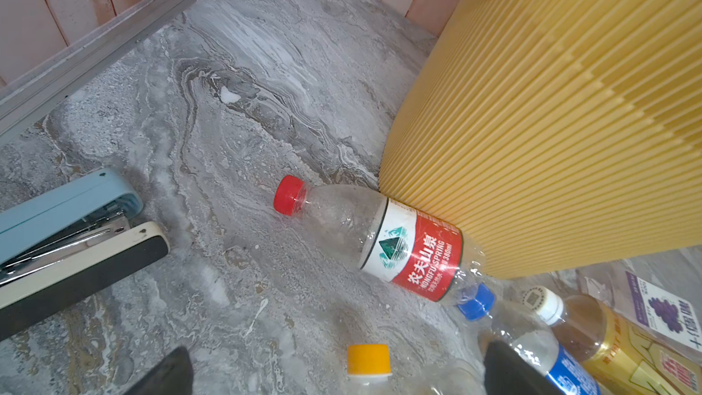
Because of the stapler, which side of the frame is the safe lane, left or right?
right
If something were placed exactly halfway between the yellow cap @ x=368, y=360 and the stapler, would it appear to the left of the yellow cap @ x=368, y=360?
yes
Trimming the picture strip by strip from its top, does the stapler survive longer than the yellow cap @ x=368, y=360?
no
